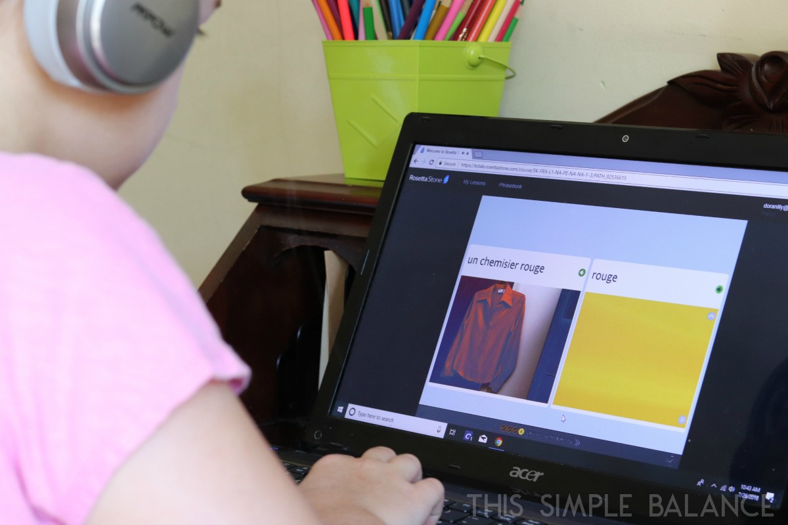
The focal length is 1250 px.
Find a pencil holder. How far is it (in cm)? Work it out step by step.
Pixel: (405, 92)
Endpoints: (335, 119), (509, 50)
Span in pixels = √((509 − 335)² + (119 − 50)²) = 187 px
Physical span ≈ 13.8 cm
Distance from the camera = focal length × physical span / span in pixels = 1250 × 13.8 / 187 = 92.2 cm
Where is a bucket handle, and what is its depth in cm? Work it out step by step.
Pixel: (480, 56)
Endpoints: (465, 51), (516, 74)
Span in pixels = √((516 − 465)² + (74 − 51)²) = 56 px
Physical span ≈ 4.0 cm
Distance from the camera = focal length × physical span / span in pixels = 1250 × 4.0 / 56 = 89.3 cm
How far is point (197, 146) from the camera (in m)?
1.212
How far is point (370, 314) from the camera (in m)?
0.802
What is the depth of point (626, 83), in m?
0.937
